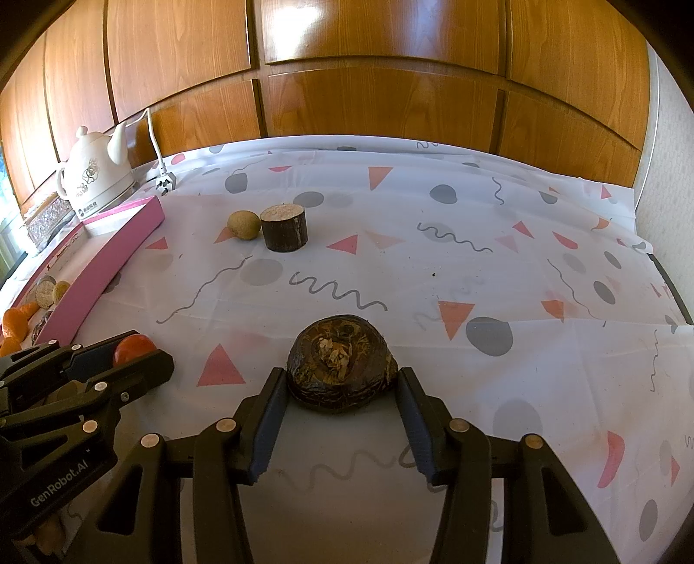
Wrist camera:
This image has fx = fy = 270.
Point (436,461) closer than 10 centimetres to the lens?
yes
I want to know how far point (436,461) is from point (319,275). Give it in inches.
5.3 inches
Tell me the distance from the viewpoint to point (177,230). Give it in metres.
0.225 metres
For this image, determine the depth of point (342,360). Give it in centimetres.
10.4 centimetres
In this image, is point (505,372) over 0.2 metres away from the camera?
no
